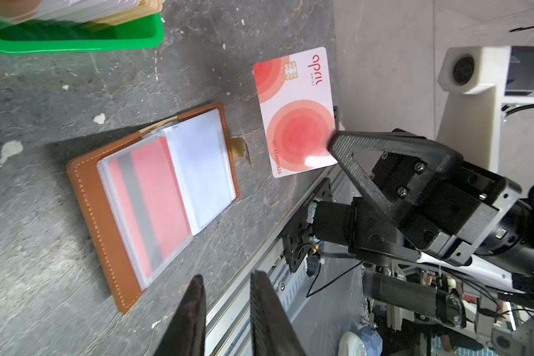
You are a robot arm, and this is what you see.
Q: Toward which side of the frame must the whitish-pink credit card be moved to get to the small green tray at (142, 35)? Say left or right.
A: left
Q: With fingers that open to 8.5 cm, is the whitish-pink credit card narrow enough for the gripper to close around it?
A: yes
